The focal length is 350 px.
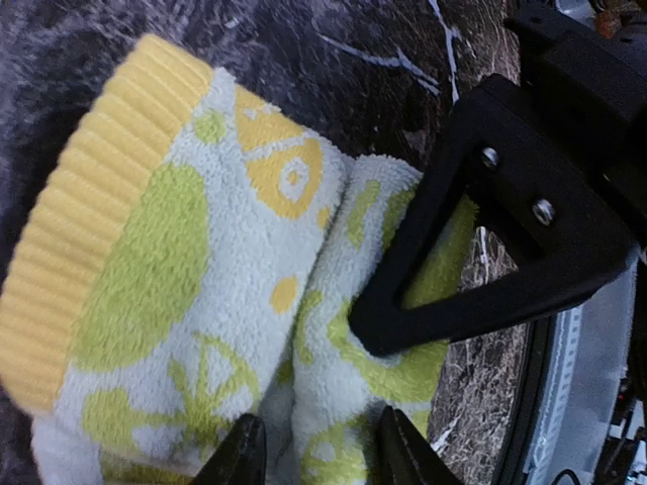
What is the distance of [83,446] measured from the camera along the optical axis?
6.1 centimetres

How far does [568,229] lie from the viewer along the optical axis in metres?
0.064

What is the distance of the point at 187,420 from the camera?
0.077 meters

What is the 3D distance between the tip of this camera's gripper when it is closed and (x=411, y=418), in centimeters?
2.6

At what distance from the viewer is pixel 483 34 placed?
0.187m

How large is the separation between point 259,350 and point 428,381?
0.050 meters

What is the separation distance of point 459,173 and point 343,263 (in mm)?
41

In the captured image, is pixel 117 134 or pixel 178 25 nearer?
pixel 117 134

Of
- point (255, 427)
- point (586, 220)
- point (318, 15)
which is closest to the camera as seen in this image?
point (586, 220)

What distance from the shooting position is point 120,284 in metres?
0.068

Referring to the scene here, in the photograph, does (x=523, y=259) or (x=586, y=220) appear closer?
(x=586, y=220)

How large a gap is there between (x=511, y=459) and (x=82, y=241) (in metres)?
0.298

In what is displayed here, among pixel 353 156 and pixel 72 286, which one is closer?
pixel 72 286

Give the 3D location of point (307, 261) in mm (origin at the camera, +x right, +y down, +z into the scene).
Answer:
(-2, 5, 97)

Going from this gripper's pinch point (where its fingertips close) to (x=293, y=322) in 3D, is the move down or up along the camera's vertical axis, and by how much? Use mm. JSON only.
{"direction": "up", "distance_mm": 32}

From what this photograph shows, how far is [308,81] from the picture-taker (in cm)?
11.9

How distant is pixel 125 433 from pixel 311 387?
0.050 metres

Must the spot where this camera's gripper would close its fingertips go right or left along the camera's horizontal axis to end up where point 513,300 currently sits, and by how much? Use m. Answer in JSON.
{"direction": "right", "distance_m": 0.044}

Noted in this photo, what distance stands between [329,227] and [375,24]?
10.6cm

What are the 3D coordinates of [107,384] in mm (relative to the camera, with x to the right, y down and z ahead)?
(-48, 32, 66)

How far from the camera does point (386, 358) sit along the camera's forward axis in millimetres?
92

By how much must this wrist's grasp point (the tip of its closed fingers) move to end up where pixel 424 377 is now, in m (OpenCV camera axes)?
(0.030, -0.015, 0.001)

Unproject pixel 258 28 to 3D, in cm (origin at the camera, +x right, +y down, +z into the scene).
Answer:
(-2.1, -7.9, 10.9)

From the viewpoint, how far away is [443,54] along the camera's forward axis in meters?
0.161

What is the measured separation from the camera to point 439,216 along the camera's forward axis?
92mm

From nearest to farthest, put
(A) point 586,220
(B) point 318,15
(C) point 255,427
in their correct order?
(A) point 586,220 → (C) point 255,427 → (B) point 318,15

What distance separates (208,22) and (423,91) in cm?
10.2
